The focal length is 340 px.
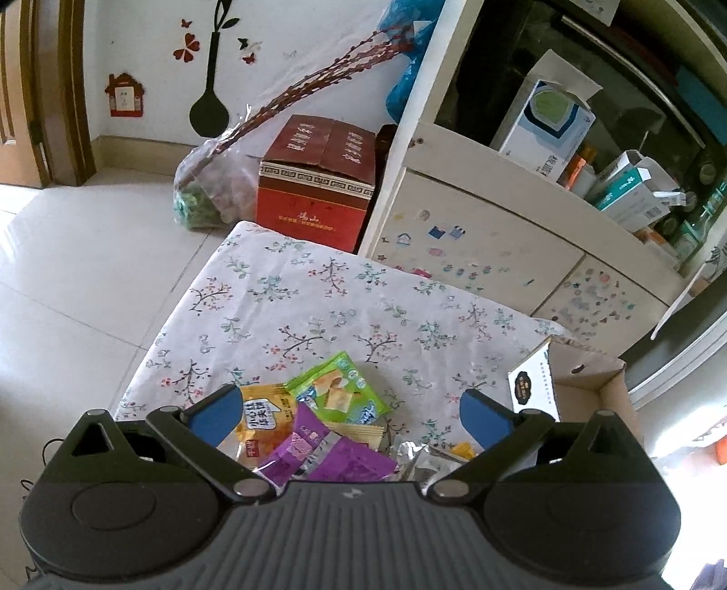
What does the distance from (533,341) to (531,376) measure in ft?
0.376

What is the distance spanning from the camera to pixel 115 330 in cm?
56.0

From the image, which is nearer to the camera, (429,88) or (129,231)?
(429,88)

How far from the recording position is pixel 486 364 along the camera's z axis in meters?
0.380

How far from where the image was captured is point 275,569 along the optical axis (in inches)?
1.51

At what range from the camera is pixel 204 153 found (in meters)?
0.661

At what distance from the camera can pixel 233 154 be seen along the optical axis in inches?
27.04

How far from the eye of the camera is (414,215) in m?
0.377

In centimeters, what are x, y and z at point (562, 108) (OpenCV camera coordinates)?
(21.9, -21.3, 25.5)

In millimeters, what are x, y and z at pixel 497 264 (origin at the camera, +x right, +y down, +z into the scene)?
(185, -60, 405)

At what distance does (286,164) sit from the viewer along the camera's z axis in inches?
20.84

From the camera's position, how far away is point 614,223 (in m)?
0.319

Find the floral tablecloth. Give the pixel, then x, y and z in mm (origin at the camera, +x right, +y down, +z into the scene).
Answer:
(318, 308), at (-39, -3, 371)

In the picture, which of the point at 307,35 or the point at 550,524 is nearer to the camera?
the point at 550,524

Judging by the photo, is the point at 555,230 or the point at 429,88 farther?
the point at 555,230

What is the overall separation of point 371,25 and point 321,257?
0.561 metres

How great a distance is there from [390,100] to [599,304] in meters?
0.584

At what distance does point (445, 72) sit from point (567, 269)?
292 millimetres
